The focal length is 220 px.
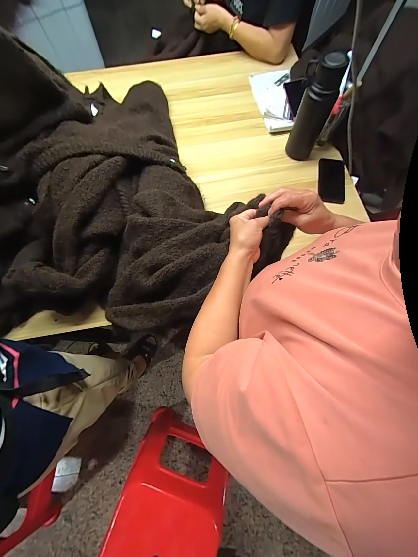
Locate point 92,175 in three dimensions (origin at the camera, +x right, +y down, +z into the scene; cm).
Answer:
(-24.8, -22.0, 47.6)

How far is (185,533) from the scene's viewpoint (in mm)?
626

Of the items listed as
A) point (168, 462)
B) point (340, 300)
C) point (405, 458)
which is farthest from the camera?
point (168, 462)

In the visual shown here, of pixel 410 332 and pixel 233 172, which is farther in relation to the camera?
pixel 233 172

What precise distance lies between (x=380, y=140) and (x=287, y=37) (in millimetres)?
525

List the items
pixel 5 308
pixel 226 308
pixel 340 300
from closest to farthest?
pixel 340 300 → pixel 226 308 → pixel 5 308

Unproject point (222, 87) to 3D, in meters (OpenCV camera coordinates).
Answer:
(0.052, -0.710, 0.833)

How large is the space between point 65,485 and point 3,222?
1.220 meters

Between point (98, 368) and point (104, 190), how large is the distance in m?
0.448

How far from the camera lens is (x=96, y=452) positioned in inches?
42.20

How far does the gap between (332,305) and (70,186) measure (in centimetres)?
53.3

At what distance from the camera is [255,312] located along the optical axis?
279mm

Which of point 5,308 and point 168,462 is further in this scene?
point 168,462

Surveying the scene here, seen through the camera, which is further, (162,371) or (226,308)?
(162,371)

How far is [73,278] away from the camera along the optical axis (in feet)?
1.602

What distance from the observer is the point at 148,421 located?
3.616 feet

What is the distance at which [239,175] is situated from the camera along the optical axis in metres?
0.714

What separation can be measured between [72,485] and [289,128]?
68.20 inches

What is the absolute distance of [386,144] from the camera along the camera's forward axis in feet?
2.218

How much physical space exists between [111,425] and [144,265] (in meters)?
1.046

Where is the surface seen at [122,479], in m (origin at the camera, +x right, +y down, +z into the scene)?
(-0.398, 0.924, 1.028)

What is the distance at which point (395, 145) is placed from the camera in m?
0.669

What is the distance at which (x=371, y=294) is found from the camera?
0.184m
